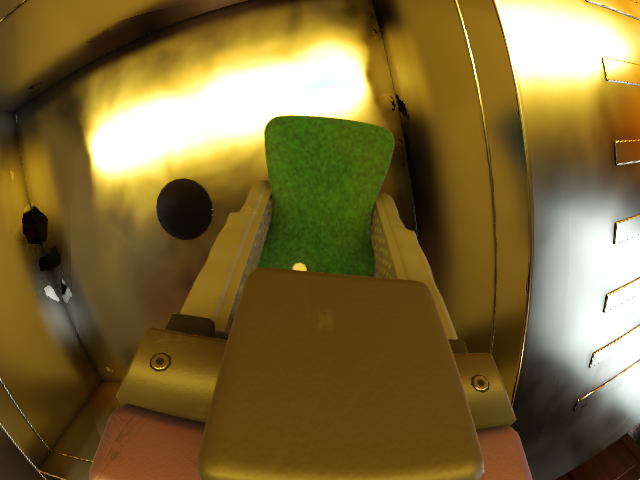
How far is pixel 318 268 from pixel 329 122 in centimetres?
7.3

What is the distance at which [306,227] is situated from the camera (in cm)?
15.6

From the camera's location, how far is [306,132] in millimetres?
143

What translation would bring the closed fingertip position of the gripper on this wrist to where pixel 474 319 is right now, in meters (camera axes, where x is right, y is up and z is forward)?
(0.096, -0.071, 0.013)

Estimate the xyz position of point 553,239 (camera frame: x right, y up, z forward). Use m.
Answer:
(0.100, 0.000, 0.110)

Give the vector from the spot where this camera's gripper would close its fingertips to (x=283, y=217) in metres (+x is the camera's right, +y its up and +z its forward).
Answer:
(-0.019, -0.010, -0.015)

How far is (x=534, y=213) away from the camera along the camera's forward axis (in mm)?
107

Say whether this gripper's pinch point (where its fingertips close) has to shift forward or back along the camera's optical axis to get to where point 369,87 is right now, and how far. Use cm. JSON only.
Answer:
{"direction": "forward", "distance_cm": 7.3}

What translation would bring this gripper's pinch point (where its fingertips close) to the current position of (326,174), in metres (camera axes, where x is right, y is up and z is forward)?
(0.002, 0.010, -0.018)

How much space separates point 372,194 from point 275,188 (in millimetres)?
46

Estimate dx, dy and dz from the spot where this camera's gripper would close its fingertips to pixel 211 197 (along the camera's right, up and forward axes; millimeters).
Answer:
(-95, 16, 93)

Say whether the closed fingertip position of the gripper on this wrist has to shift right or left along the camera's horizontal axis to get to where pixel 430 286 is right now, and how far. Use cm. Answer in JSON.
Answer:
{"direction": "right", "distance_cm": 3.6}

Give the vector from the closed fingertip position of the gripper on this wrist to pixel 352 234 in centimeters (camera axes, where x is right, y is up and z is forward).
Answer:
(1.5, -1.8, -1.1)

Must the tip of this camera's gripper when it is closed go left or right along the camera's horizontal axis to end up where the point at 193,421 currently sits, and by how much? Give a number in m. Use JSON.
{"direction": "left", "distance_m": 0.023}

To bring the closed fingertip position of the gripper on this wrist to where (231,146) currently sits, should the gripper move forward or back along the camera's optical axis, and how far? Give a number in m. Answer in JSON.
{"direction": "forward", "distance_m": 0.083}

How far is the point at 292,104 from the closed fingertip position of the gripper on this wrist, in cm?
11.9

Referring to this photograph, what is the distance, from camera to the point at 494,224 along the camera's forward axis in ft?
0.457

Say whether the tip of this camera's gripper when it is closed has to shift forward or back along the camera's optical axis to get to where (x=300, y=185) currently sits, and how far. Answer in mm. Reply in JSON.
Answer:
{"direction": "back", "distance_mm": 18}

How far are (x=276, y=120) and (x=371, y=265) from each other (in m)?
0.086

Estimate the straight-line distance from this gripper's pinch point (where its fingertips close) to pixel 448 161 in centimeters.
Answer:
8.1
